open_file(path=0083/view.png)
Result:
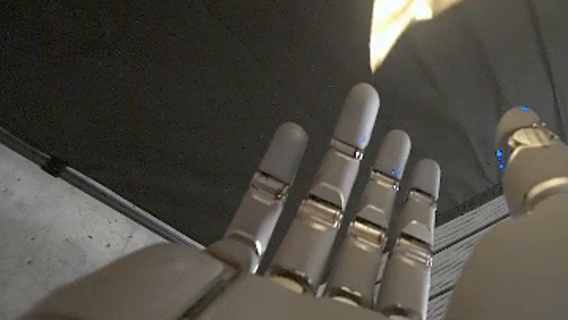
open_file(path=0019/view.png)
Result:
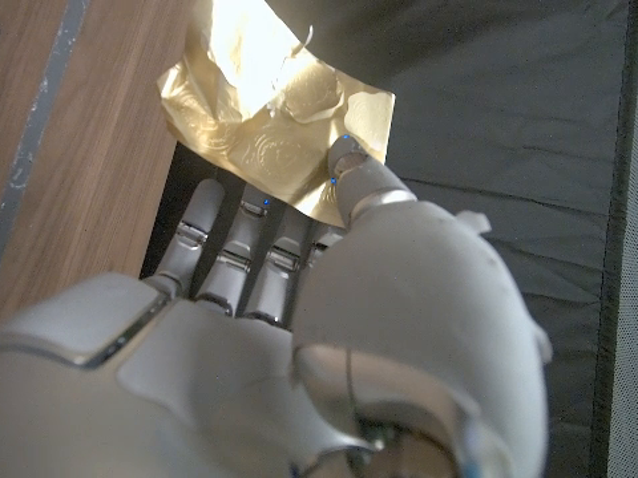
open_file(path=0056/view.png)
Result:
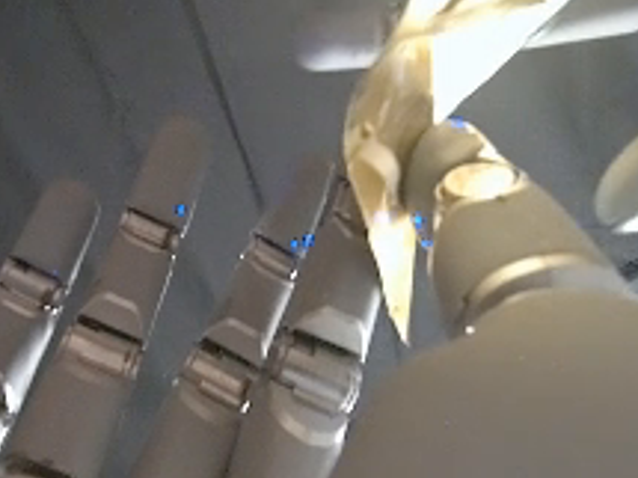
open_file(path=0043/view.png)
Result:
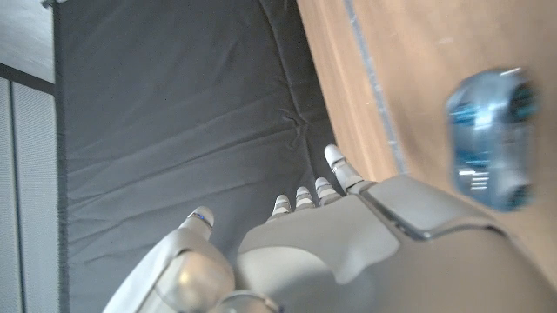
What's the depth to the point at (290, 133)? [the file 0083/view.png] around 15.4 centimeters
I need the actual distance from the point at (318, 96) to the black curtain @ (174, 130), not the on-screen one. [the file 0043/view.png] around 43.2 centimeters
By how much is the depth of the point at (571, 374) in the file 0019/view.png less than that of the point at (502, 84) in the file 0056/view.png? 16.8 centimeters
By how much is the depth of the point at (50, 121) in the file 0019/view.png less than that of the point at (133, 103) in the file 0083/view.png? 39.0 centimeters
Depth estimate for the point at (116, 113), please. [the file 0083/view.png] around 66.4 centimeters
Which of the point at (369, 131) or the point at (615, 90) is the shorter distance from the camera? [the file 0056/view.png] the point at (369, 131)
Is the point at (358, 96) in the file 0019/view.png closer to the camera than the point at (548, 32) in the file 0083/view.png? yes
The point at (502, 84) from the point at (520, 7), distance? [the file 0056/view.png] around 65.3 centimeters
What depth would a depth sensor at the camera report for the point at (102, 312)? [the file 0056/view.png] around 12.5 centimeters
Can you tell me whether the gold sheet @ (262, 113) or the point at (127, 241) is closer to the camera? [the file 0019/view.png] the gold sheet @ (262, 113)
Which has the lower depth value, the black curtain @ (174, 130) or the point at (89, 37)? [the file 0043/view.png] the black curtain @ (174, 130)
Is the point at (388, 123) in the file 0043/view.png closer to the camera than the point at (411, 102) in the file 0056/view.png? no
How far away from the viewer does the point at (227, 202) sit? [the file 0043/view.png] around 52.8 centimeters
